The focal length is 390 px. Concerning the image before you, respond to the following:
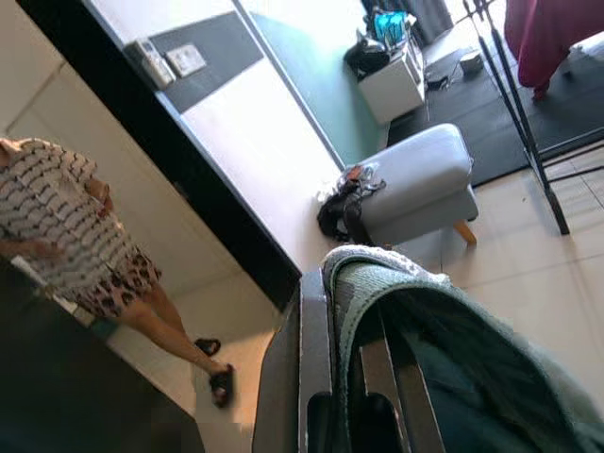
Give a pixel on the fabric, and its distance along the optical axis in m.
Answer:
(454, 349), 0.090 m

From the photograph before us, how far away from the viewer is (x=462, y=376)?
0.094 meters

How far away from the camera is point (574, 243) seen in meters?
1.250

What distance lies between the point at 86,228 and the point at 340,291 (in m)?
1.192

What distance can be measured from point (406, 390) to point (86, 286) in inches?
49.89

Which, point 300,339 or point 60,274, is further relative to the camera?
point 60,274

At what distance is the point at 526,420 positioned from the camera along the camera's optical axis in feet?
0.283

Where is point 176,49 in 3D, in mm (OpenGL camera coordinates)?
(-394, 539, -1171)

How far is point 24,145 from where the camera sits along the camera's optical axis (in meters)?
0.992

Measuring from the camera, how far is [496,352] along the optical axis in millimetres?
84

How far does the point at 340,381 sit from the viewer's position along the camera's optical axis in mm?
69

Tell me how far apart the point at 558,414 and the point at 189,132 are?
3.787 feet

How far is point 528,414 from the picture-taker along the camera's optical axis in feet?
0.280

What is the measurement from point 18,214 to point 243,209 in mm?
595

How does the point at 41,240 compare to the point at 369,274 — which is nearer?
the point at 369,274

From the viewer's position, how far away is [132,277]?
1.233m

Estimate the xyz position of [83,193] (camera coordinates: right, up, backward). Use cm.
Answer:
(-63.5, 9.2, -110.0)
